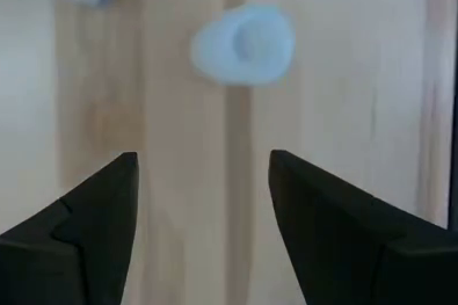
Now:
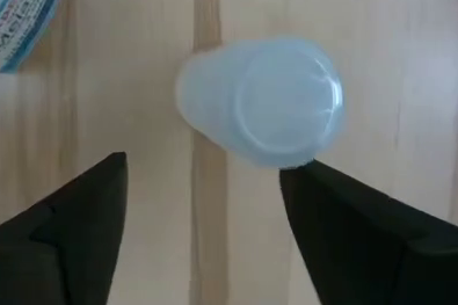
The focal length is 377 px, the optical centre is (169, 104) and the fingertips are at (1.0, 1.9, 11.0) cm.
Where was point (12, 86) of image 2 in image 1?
[101, 20]
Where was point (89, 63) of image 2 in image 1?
[152, 6]
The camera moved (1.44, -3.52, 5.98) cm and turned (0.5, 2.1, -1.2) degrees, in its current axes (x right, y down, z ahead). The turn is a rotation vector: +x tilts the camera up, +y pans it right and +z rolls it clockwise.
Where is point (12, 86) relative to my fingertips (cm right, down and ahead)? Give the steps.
Match in image 1: (101, 20)
Lens distortion: small
With the camera's turn undone = (101, 20) rotated by (-0.5, -2.1, 1.2) degrees = (89, 21)
Shift in x = 89 − 12 = 77 px
Pixels from centre = 89 − 169 = -80 px
Depth = (focal length × move right − pixels from centre × move ahead) ÷ shift = (377 × 1.44 − (-80) × 5.98) ÷ 77 = (542.88 − (-478.4)) ÷ 77 = 1021.28 ÷ 77 = 13.3 cm
Right of the camera = (x − centre x) × depth ÷ focal length = (12 − 169) × 13.3 ÷ 377 = -5.5 cm
Down from the camera = (y − centre y) × depth ÷ focal length = (86 − 104) × 13.3 ÷ 377 = -0.6 cm
From the fingertips = (right, down, depth) − fingertips = (-5.5, -0.6, 13.3) − (1.0, 1.9, 11.0) = (-6.5, -2.5, 2.3) cm
Would the fingertips close on that exact spot? no
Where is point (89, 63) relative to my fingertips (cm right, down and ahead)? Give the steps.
Match in image 1: (152, 6)
Lens distortion: small
With the camera's turn undone = (152, 6) rotated by (-0.5, -2.1, 1.2) degrees = (140, 9)
Shift in y = 9 − 63 = -54 px
Pixels from centre = 9 − 104 = -95 px
Depth = (focal length × move down − pixels from centre × move ahead) ÷ shift = (377 × (-3.52) − (-95) × 5.98) ÷ (-54) = (-1327.04 − (-568.1)) ÷ (-54) = -758.94 ÷ (-54) = 14.1 cm
Right of the camera = (x − centre x) × depth ÷ focal length = (89 − 169) × 14.1 ÷ 377 = -3.0 cm
Down from the camera = (y − centre y) × depth ÷ focal length = (63 − 104) × 14.1 ÷ 377 = -1.5 cm
From the fingertips = (right, down, depth) − fingertips = (-3.0, -1.5, 14.1) − (1.0, 1.9, 11.0) = (-4.0, -3.4, 3.1) cm
Would the fingertips close on that exact spot? no
